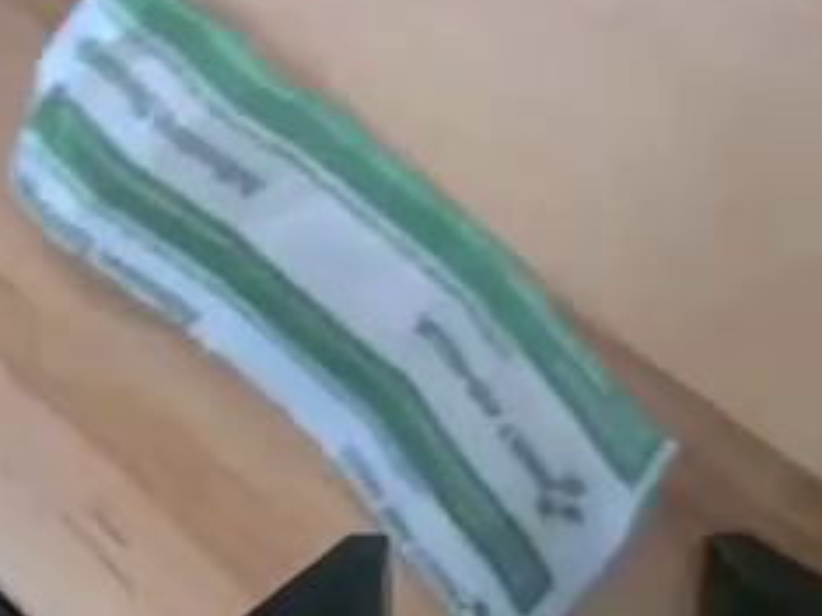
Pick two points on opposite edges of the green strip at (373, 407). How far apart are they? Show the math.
Actual span ~ 7.9 cm
Edges: (53, 94), (551, 581)
Span in the image = sqrt((551 - 53)**2 + (581 - 94)**2) = 697 px
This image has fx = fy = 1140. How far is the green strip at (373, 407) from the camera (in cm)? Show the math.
Distance = focal length * actual span / span in the image = 1140 * 7.9 / 697 = 12.9 cm
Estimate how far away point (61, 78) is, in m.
0.13
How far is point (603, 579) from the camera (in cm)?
11.5
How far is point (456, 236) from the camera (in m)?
0.11
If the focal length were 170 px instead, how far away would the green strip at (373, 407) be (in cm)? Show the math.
Distance = focal length * actual span / span in the image = 170 * 7.9 / 697 = 1.9 cm
